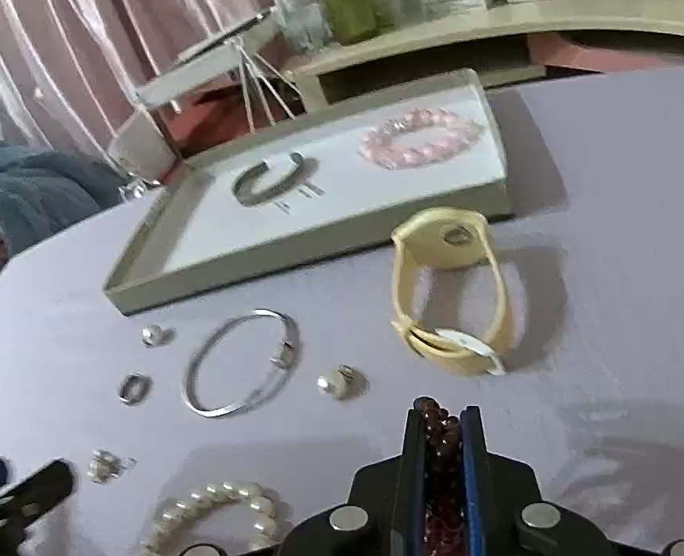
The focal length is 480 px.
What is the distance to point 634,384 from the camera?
160mm

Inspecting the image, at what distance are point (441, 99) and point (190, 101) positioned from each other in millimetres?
742

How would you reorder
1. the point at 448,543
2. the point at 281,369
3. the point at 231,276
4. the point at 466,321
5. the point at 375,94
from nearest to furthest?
the point at 448,543 → the point at 466,321 → the point at 281,369 → the point at 231,276 → the point at 375,94

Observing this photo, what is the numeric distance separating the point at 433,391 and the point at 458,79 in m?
0.291

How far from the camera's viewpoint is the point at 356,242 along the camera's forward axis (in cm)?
27.9

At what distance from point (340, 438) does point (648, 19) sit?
0.638 meters

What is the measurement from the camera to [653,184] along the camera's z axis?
0.235 meters

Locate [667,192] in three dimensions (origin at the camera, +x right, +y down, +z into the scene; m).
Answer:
(0.182, -0.052, 0.226)

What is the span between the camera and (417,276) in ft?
0.833

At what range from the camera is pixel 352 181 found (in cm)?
35.3

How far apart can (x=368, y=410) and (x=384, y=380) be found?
0.054 ft

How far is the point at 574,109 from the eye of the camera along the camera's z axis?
1.064 ft

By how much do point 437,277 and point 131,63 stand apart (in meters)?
1.089

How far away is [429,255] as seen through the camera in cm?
23.6

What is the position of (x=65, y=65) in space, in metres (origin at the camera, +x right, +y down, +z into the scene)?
(-0.756, -0.547, 1.026)

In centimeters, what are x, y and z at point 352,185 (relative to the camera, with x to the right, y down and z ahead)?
(0.6, -6.7, 34.9)

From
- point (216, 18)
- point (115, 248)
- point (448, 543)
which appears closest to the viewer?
point (448, 543)

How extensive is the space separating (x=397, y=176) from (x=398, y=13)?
1.719 feet

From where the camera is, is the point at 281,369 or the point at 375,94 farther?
the point at 375,94

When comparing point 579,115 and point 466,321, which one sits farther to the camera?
point 579,115

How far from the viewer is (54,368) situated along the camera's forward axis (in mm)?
351

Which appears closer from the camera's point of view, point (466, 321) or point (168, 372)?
point (466, 321)

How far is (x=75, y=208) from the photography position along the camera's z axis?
111.2 centimetres
